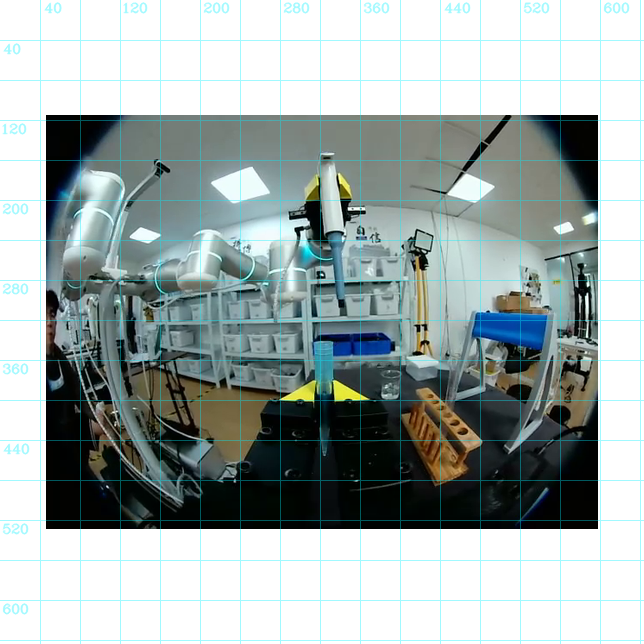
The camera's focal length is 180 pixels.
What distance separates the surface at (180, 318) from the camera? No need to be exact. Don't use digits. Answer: seven feet
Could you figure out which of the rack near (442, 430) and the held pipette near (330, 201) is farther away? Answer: the rack
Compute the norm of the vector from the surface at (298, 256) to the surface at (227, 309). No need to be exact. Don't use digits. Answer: eight feet
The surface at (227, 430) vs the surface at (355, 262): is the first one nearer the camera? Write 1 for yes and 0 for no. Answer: 1
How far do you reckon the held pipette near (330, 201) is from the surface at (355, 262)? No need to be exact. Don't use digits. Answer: six feet
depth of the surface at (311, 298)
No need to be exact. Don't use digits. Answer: seven feet
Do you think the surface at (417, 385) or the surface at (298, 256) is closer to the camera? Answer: the surface at (298, 256)
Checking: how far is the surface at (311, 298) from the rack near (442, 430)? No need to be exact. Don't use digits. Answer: six feet
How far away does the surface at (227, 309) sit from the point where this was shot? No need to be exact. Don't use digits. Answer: eight feet
